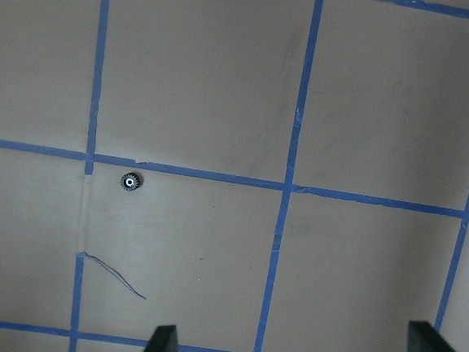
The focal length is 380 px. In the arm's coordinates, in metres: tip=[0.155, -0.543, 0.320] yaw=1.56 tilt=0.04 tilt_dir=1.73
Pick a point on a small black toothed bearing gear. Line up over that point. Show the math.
Small black toothed bearing gear: pixel (131, 181)
Spot straight below the gripper: (263, 214)
Offset right in the picture: about -0.162 m
Offset up in the picture: about 0.047 m
Picture right, in the arm's axes = (cos(yaw), sin(yaw)) = (cos(1.56), sin(1.56)) = (0.011, 1.000)
Picture up, in the arm's axes = (-sin(yaw), cos(yaw)) = (-1.000, 0.011)
Move = offset right * picture right + offset up * picture up = -0.162 * (0.011, 1.000) + 0.047 * (-1.000, 0.011) = (-0.049, -0.161) m
New position = tip + move = (0.155, -0.543) + (-0.049, -0.161) = (0.106, -0.704) m
Length of the move = sqrt((-0.049)^2 + (-0.161)^2) = 0.168 m
Already lined up (within 0.02 m)? 0.168 >= 0.02, so no
